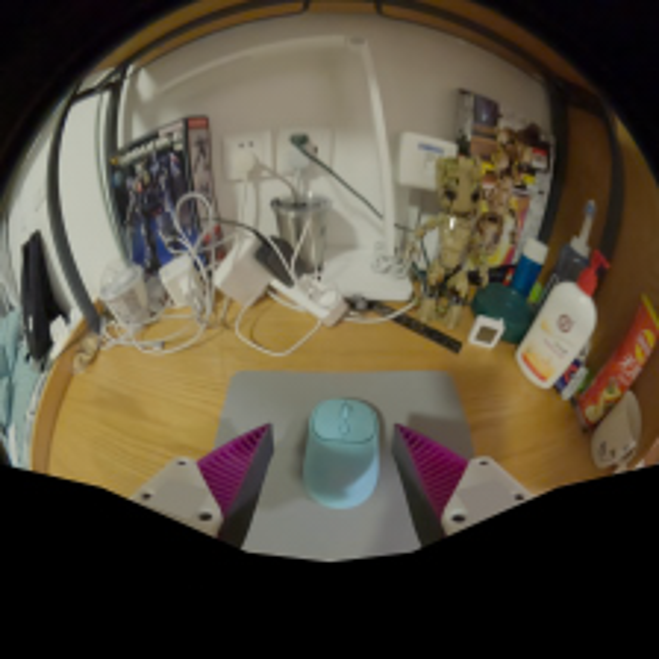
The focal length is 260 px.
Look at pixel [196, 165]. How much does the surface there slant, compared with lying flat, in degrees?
88 deg.
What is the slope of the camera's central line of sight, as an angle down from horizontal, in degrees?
44 deg.
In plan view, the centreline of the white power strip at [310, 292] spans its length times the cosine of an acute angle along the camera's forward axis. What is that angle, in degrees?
50 deg.
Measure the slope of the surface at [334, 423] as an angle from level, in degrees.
9 deg.
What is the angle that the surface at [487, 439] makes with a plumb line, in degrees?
90 deg.
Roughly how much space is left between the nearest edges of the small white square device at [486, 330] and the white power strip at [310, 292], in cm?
17.6 cm.
